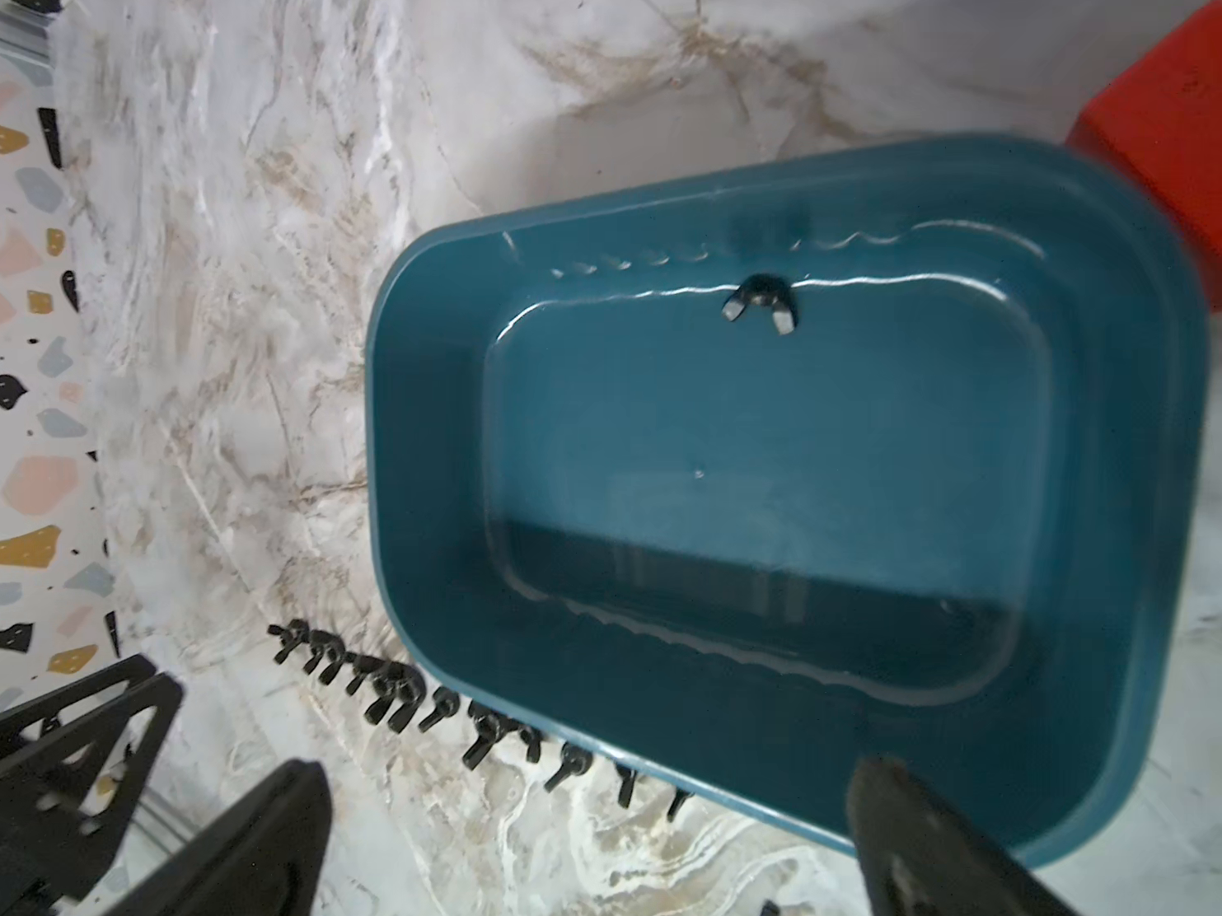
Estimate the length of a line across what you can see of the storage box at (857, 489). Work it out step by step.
Actual size ≈ 24.3 cm
Endpoints: (367, 456), (1193, 513)
Size in pixels = √((1193 - 367)² + (513 - 456)²) = 828 px
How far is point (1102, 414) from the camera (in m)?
0.139
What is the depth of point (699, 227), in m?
0.171
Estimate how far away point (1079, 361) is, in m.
0.150
